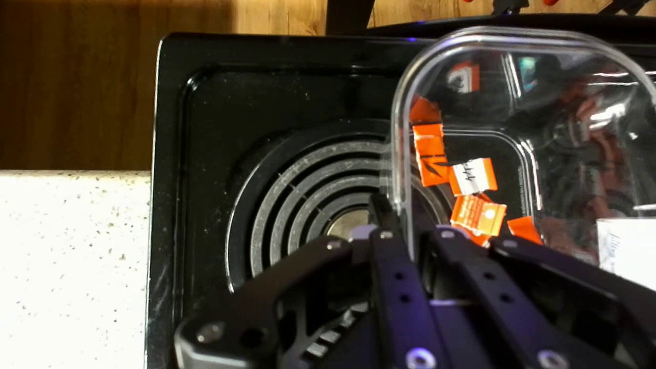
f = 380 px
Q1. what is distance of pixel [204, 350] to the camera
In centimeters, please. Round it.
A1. ~8 centimeters

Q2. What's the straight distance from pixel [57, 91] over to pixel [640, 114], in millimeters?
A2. ~1447 millimeters

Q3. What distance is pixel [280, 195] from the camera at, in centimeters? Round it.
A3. ~25 centimeters

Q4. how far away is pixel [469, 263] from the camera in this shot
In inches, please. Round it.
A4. ~4 inches

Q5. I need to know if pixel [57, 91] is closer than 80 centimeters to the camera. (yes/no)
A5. no

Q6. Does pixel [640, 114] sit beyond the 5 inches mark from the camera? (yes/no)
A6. yes

